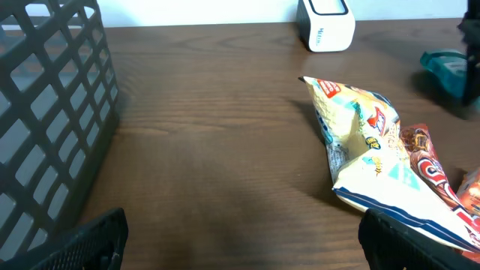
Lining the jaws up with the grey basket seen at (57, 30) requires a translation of 13.1 centimetres left and 6.4 centimetres up.
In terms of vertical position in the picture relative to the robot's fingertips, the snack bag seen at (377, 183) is further up.
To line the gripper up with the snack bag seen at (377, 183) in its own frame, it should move 10.3 centimetres right and 4.0 centimetres down.
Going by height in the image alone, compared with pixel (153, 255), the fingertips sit higher.
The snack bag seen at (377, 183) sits 13.5 centimetres from the gripper's fingertips.
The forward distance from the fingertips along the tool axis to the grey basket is 11.6 centimetres.
